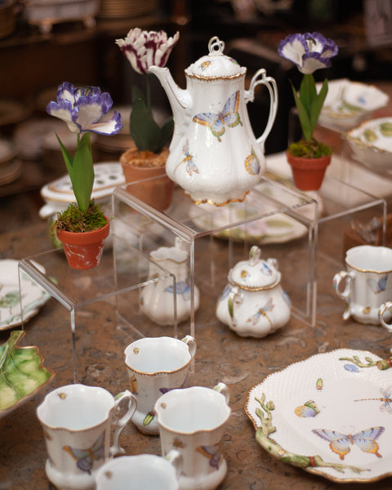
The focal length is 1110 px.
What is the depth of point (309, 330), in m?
1.619
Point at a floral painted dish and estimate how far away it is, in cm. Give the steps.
Location: (349, 103)
Edge pixels: (321, 112), (385, 93)
Size in the image = √((385 − 321)² + (112 − 93)²) = 67 px
Physical size ≈ 11.5 cm
Distance = focal length × physical size ÷ size in the image = 1110 × 11.5 ÷ 67 = 190.5 cm
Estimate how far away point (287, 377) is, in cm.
147.9
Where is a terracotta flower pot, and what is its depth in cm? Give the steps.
Location: (146, 177)
Edge pixels: (131, 148), (167, 208)
Size in the image = √((167 − 131)² + (208 − 148)²) = 70 px
Physical size ≈ 10.4 cm
Distance = focal length × physical size ÷ size in the image = 1110 × 10.4 ÷ 70 = 164.9 cm
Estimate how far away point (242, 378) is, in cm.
151.0
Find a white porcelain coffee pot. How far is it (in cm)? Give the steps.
Location: (216, 128)
Edge pixels: (215, 37), (218, 205)
Size in the image = √((218 − 215)² + (205 − 37)²) = 168 px
Physical size ≈ 23.0 cm
Distance = focal length × physical size ÷ size in the image = 1110 × 23.0 ÷ 168 = 152.0 cm
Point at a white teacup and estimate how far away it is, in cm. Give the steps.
Location: (156, 373)
Edge pixels: (136, 426), (170, 337)
Size in the image = √((170 − 136)² + (426 − 337)²) = 95 px
Physical size ≈ 12.1 cm
Distance = focal length × physical size ÷ size in the image = 1110 × 12.1 ÷ 95 = 141.4 cm
